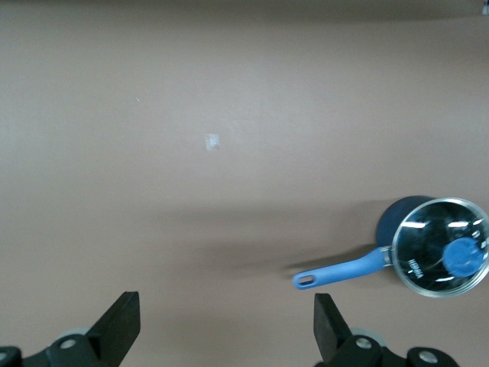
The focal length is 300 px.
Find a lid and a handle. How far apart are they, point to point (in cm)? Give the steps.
Lid: pixel (427, 252), depth ~ 49.1 cm
Handle: pixel (340, 271), depth ~ 48.3 cm
Gap across the image ~ 15.2 cm
Depth gap = 49.1 - 48.3 = 0.8 cm
Distance = sqrt(gap across the image**2 + depth gap**2) = sqrt(15.2**2 + 0.8**2) = 15.2 cm
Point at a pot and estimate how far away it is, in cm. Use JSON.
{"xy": [389, 222], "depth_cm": 52.6}
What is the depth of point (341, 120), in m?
0.55
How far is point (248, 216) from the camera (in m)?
0.57
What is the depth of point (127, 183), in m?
0.57
